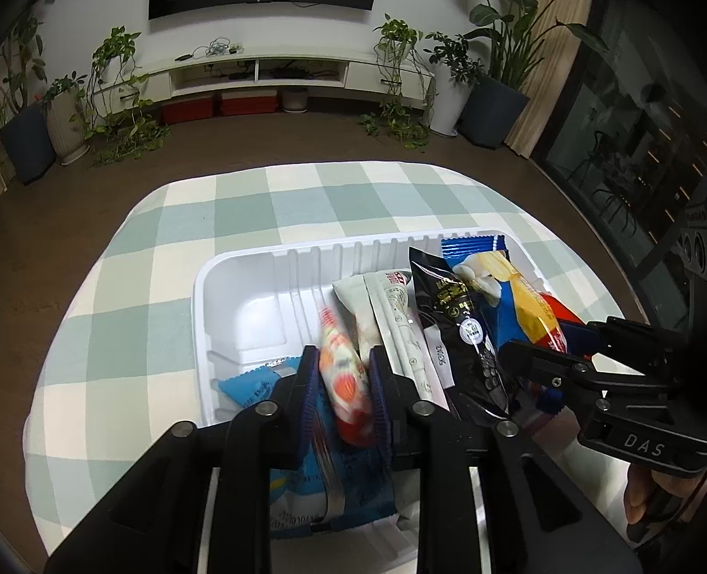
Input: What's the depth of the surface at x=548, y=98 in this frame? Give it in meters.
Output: ~1.397 m
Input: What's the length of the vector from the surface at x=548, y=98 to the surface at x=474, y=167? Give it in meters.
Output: ~1.084 m
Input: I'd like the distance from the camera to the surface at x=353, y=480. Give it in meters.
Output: ~0.106 m
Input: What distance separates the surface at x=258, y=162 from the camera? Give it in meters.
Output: ~1.096 m
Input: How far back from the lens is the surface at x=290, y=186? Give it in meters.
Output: ~0.274 m
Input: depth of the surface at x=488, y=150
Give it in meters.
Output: ~1.744 m
